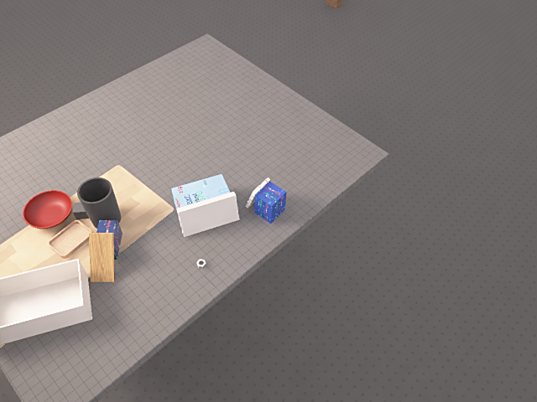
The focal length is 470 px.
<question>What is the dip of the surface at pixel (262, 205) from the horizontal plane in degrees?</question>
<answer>89</answer>
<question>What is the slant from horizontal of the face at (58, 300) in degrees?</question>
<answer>0</answer>
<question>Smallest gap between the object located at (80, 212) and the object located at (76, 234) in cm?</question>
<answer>1.1</answer>
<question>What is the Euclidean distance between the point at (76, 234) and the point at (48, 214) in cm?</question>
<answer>10.2</answer>
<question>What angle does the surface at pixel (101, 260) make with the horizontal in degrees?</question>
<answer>44</answer>
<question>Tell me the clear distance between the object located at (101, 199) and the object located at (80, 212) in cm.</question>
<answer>0.7</answer>
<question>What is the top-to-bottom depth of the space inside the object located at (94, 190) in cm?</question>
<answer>11.0</answer>
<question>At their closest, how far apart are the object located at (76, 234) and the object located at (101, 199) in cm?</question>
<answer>1.4</answer>
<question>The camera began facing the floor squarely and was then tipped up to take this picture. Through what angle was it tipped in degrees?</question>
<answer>38</answer>
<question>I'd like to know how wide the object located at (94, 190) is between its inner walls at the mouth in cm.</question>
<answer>7.1</answer>
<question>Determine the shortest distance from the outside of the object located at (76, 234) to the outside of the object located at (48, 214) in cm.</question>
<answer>1.4</answer>
